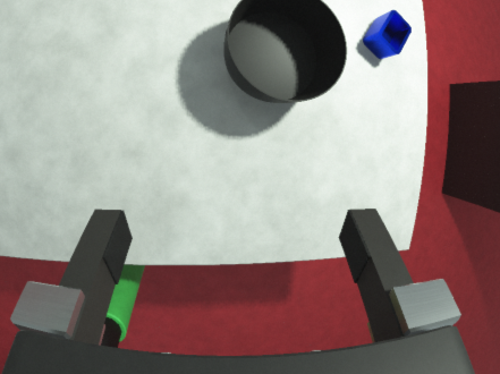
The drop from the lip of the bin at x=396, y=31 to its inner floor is 49 mm.
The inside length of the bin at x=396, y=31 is 72 mm.
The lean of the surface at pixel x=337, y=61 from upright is 2 degrees.
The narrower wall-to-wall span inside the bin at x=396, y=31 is 46 mm.
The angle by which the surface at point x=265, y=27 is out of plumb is 90 degrees.
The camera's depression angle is 74 degrees.
